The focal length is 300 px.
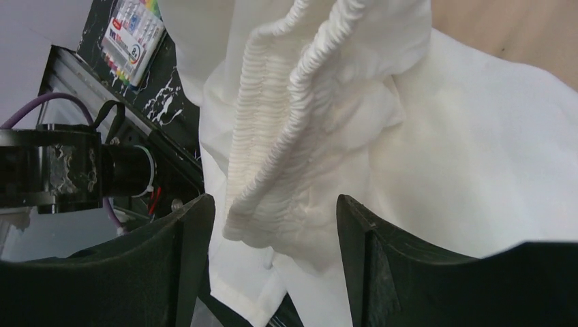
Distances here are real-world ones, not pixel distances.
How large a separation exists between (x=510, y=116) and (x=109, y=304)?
0.170 metres

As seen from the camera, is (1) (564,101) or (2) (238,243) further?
(2) (238,243)

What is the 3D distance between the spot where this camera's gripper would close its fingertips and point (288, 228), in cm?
3.7

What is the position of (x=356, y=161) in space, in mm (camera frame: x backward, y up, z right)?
(-176, 3, 40)

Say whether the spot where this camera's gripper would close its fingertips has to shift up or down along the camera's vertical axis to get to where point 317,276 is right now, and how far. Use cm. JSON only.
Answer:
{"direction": "down", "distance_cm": 6.9}

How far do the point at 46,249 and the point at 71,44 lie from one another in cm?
36.7

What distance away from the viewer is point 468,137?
0.498ft

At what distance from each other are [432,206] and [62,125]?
320mm

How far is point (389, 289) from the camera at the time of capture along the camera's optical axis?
76 mm

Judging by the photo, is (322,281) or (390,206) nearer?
(390,206)

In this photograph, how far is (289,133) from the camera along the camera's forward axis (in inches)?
5.19

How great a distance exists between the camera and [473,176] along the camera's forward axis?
0.158 m

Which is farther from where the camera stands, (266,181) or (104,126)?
(104,126)

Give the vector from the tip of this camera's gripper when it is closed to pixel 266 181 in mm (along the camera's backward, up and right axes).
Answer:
(-1, 10, -4)

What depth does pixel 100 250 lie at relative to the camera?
78 mm

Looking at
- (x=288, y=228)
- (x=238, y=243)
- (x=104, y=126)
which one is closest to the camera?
(x=288, y=228)

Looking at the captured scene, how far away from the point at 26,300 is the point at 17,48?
24.23 inches

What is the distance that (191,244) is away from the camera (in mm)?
116

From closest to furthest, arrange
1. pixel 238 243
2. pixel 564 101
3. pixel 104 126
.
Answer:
pixel 564 101, pixel 238 243, pixel 104 126

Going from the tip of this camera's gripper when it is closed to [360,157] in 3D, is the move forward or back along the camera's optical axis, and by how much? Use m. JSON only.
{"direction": "forward", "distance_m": 0.026}

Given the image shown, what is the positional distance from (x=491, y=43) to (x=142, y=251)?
21.1 cm

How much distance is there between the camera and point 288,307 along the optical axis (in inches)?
11.15

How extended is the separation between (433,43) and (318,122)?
77 millimetres

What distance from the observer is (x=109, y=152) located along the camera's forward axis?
31.7 centimetres

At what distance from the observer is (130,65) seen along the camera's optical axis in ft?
1.271

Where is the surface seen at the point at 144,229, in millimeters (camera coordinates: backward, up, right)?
(-96, -21, -47)

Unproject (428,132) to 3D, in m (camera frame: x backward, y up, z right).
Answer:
(-0.164, 0.019, 0.077)
